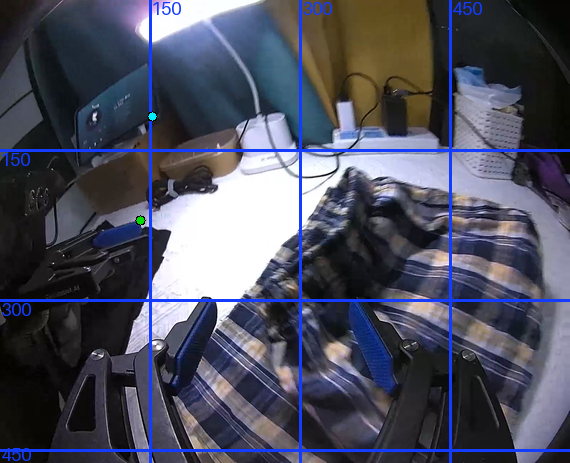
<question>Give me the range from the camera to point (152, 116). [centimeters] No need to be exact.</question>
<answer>32</answer>
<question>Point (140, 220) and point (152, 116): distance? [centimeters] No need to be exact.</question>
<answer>21</answer>
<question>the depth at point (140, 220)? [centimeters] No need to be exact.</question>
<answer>35</answer>
